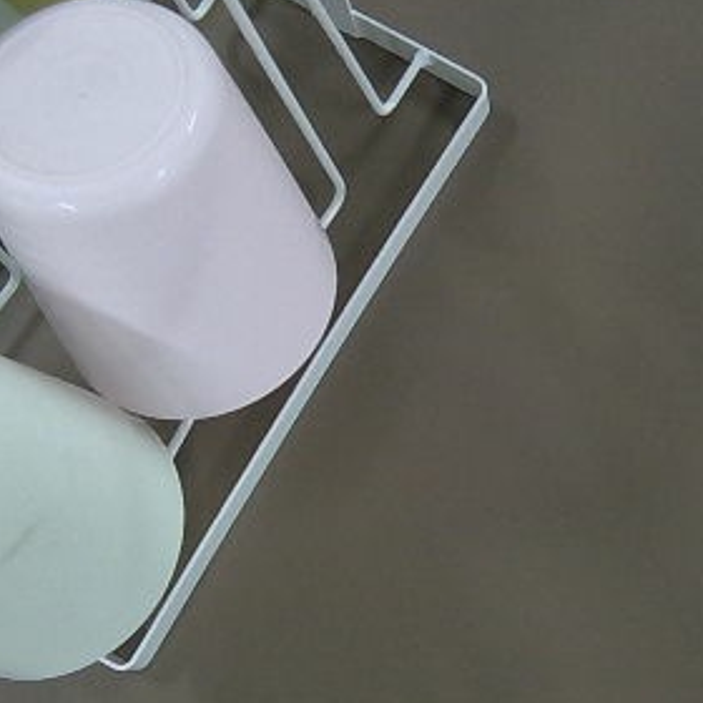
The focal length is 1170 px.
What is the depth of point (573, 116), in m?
0.41
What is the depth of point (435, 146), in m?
0.41
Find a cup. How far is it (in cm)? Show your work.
Position in the image: (164, 234)
Opposite edges: (32, 18), (258, 395)
Size in pixels = √((258 − 32)² + (395 − 18)²) = 440 px
Actual size ≈ 10.0 cm
Depth = focal length × actual size ÷ size in pixels = 1170 × 10.0 ÷ 440 = 26.6 cm
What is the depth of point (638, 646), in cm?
37.0
